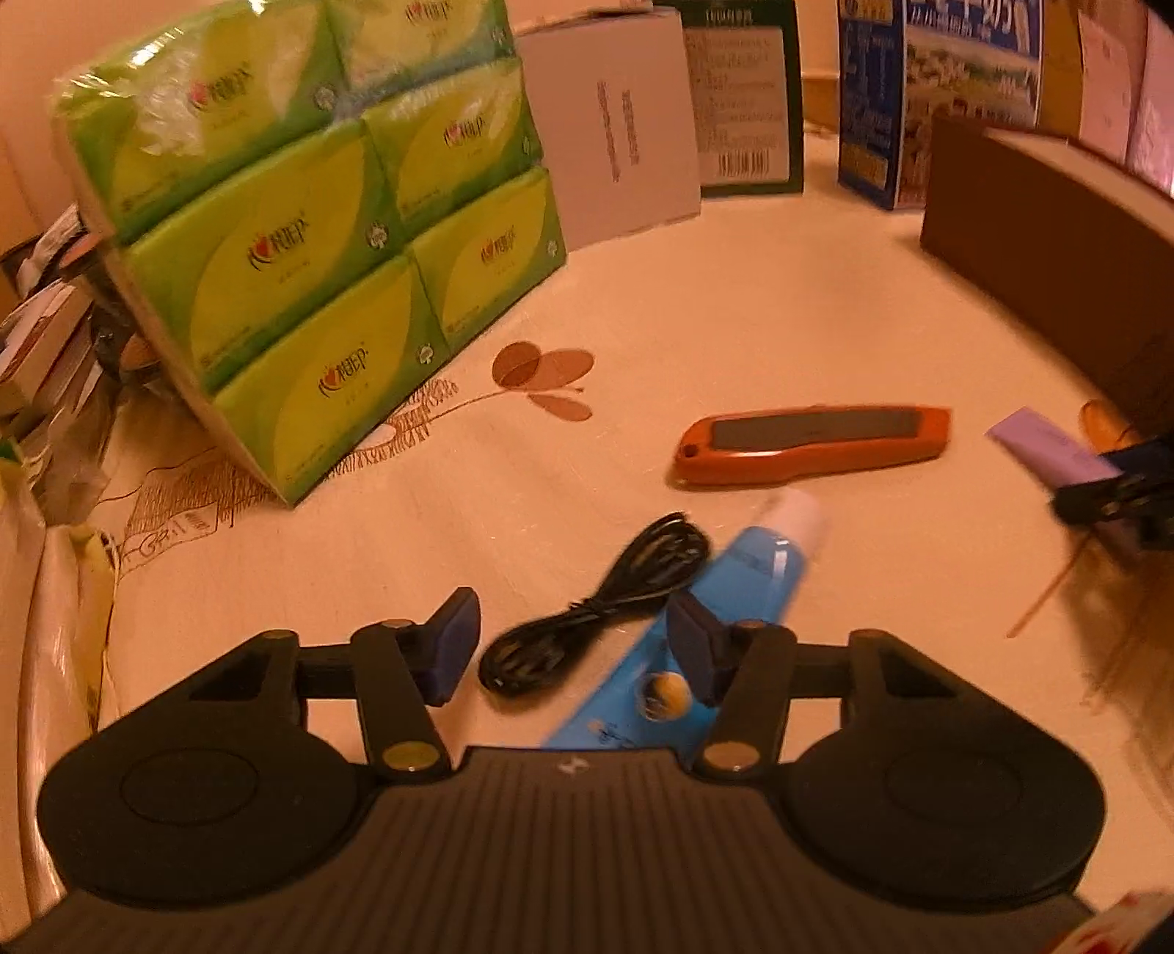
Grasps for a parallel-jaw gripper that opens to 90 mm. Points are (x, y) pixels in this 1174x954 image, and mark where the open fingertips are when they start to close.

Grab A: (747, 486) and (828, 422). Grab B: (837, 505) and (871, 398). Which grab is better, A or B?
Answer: B

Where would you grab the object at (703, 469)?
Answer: [[754, 402], [886, 502]]

